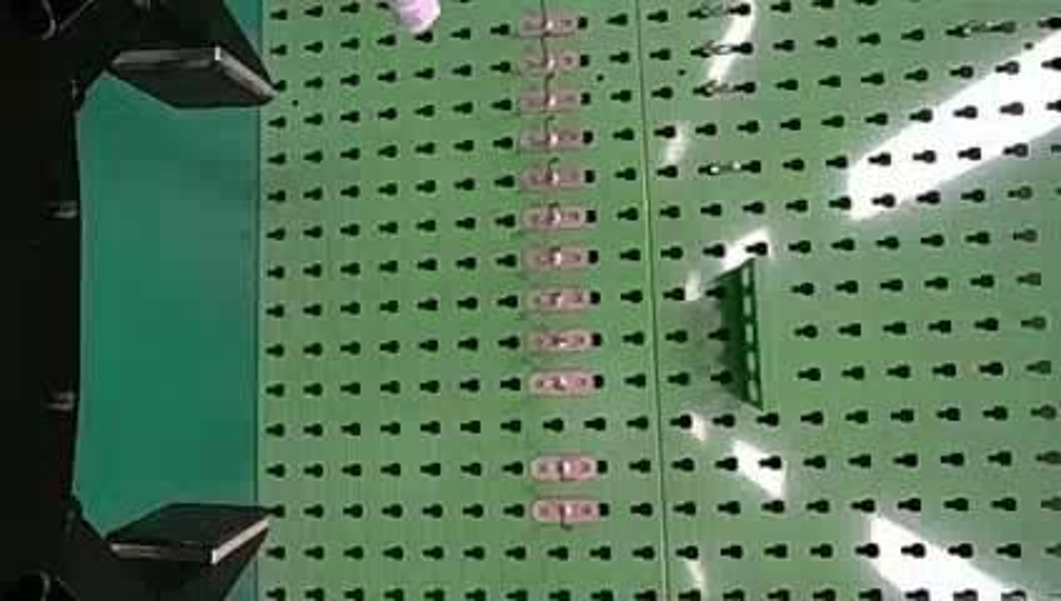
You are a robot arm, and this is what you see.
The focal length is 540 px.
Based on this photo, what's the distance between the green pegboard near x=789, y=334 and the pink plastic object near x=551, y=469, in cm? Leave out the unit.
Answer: 31.9
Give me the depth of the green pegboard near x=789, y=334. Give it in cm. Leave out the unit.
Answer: 62.7
